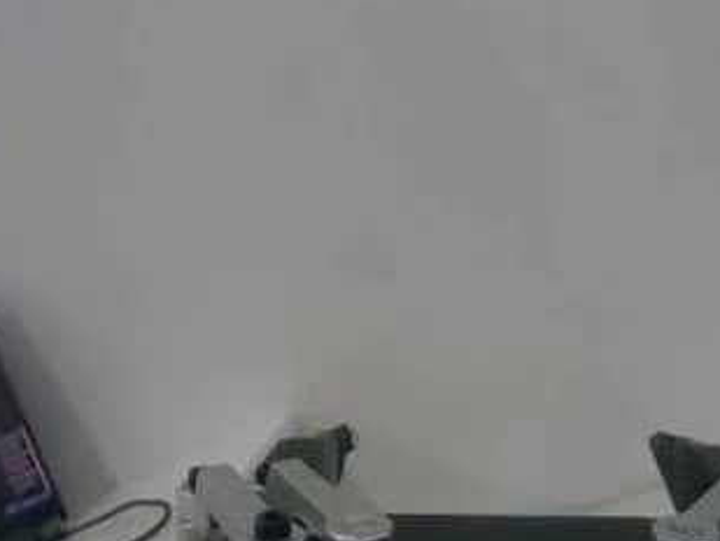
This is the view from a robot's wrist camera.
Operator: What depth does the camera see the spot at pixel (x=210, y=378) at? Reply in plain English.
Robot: Along the camera's viewing axis, the spot at pixel (x=210, y=378) is 806 mm out.
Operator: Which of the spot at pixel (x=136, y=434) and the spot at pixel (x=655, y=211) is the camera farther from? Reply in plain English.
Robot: From the camera's viewpoint, the farther of the spot at pixel (x=136, y=434) and the spot at pixel (x=655, y=211) is the spot at pixel (x=136, y=434).
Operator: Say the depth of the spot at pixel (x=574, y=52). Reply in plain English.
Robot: The spot at pixel (x=574, y=52) appears at a camera distance of 639 mm.
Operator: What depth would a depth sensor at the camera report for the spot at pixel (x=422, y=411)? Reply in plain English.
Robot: The scene depth at the spot at pixel (x=422, y=411) is 741 mm.
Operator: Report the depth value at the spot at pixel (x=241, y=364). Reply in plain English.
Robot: Along the camera's viewing axis, the spot at pixel (x=241, y=364) is 793 mm out.
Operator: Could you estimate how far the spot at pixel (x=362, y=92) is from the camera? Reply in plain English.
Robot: The camera is separated from the spot at pixel (x=362, y=92) by 705 mm.
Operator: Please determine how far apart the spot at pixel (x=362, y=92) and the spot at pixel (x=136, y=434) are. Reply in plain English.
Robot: Measured point to point, the spot at pixel (x=362, y=92) and the spot at pixel (x=136, y=434) are 430 mm apart.
